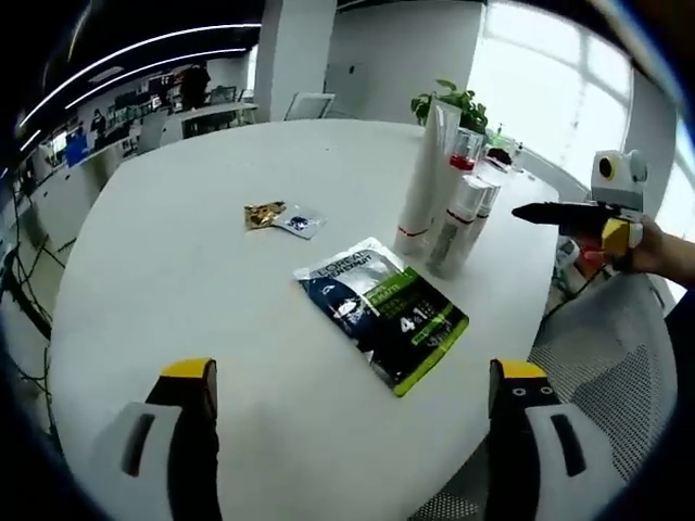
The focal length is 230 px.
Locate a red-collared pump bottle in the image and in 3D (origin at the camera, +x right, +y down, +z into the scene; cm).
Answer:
(462, 164), at (12.8, -11.2, 23.1)

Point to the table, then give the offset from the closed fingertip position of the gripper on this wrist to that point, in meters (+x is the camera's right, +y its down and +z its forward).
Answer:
[163,281], offset (-0.219, -0.025, 0.075)

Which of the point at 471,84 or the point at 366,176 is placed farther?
the point at 471,84

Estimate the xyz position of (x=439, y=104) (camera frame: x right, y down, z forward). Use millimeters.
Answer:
(80, -144, 166)

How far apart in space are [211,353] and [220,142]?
727 mm

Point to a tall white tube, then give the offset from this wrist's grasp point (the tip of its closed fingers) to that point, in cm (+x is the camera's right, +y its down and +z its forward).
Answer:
[420,180], offset (7.5, -13.4, 10.1)

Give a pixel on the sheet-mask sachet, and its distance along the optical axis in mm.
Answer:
(382, 314), 213 mm

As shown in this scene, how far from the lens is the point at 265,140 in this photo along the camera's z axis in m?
0.630

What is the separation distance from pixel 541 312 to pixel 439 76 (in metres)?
2.774

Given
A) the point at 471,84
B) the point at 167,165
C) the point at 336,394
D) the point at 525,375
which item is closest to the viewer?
the point at 525,375

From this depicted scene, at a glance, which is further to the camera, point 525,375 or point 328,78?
point 328,78

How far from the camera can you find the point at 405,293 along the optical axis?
236 millimetres

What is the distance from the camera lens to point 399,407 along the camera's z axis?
0.152m

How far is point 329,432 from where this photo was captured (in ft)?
0.432

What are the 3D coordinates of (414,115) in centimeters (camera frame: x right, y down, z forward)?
(74.4, -174.5, 231.3)

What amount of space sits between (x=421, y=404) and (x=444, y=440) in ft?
0.131

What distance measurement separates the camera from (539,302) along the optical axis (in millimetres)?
258

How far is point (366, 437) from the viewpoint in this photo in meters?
0.131

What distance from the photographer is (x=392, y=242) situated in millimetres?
306

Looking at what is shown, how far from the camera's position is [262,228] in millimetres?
292

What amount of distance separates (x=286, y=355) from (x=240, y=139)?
75.0 cm
